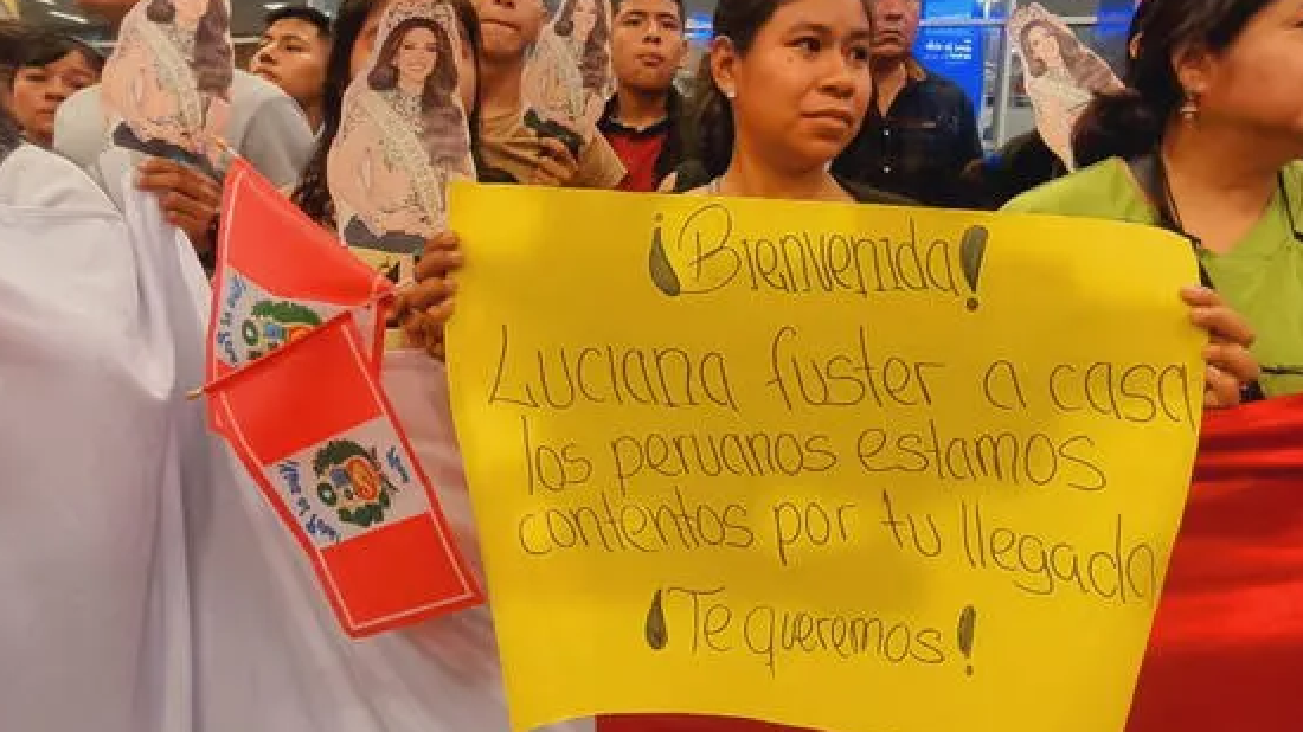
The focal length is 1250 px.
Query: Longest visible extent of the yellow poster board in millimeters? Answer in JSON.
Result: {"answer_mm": 616}
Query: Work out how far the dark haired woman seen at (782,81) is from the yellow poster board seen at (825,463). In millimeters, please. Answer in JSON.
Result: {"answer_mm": 545}
